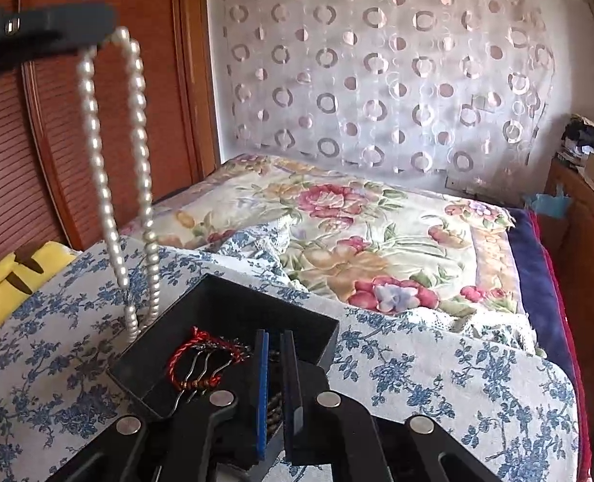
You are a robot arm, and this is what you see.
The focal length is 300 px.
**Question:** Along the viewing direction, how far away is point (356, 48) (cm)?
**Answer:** 159.1 cm.

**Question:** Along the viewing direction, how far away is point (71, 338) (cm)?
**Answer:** 25.1 cm.

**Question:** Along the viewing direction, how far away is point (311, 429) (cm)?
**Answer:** 6.9 cm.

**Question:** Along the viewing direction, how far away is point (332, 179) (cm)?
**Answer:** 131.0 cm.

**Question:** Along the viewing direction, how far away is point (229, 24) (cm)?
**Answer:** 173.2 cm.

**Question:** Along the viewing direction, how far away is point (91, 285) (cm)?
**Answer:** 32.6 cm.

